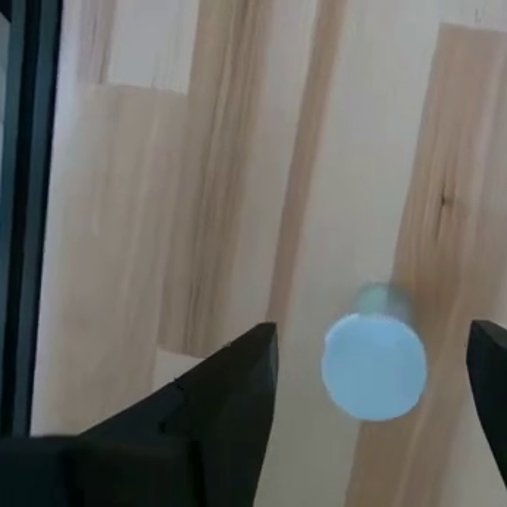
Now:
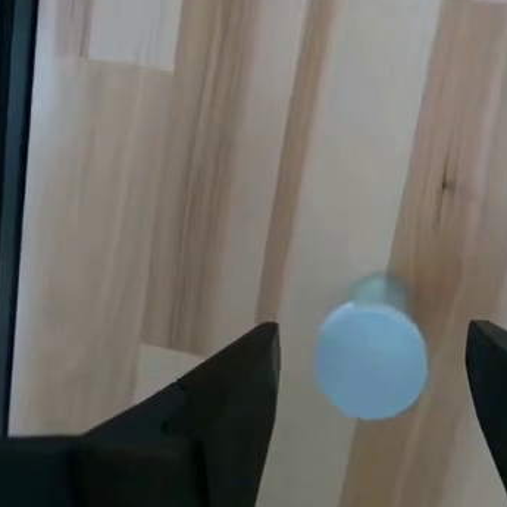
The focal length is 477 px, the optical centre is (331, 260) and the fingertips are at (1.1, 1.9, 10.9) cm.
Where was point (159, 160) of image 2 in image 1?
[175, 177]
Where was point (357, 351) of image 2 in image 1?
[361, 358]
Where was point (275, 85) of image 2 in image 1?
[284, 104]
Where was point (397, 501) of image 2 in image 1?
[400, 500]
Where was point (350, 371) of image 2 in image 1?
[355, 375]
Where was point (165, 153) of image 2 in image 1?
[180, 170]
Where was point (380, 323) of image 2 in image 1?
[382, 330]
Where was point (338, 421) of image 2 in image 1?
[343, 422]
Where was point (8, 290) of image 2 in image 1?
[31, 297]
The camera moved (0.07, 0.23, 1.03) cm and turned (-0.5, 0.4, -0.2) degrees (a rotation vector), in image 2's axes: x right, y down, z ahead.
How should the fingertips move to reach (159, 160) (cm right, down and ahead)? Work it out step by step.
In image 1: (175, 177)
Lens distortion: small
With the camera's turn undone = (175, 177) rotated by (0.5, -0.4, 0.2) degrees = (171, 172)
Disparity in x = 171 - 159 = 12 px
Pixels from centre = 171 - 331 = -160 px
Depth = (focal length * move right - pixels from centre * move ahead) / disparity = (477 * 0.07 - (-160) * 1.03) / 12 = (33.39 - (-164.8)) / 12 = 198.19 / 12 = 16.5 cm
Right of the camera = (x - centre x) * depth / focal length = (159 - 331) * 16.5 / 477 = -5.9 cm
Down from the camera = (y - centre y) * depth / focal length = (160 - 260) * 16.5 / 477 = -3.5 cm
From the fingertips = (right, down, depth) - fingertips = (-5.9, -3.5, 16.5) - (1.1, 1.9, 10.9) = (-7.0, -5.4, 5.6) cm
Between the fingers? no
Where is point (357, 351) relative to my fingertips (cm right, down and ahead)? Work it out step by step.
In image 1: (361, 358)
Lens distortion: small
With the camera's turn undone = (361, 358) rotated by (0.5, -0.4, 0.2) degrees = (357, 354)
Disparity in y = 354 - 351 = 3 px, too small to triangulate
Depth by eye: about 10.7 cm
Right of the camera = (x - centre x) * depth / focal length = (357 - 331) * 10.7 / 477 = 0.6 cm
Down from the camera = (y - centre y) * depth / focal length = (351 - 260) * 10.7 / 477 = 2.0 cm
From the fingertips = (right, down, depth) - fingertips = (0.6, 2.0, 10.7) - (1.1, 1.9, 10.9) = (-0.5, 0.1, -0.2) cm
Between the fingers? yes
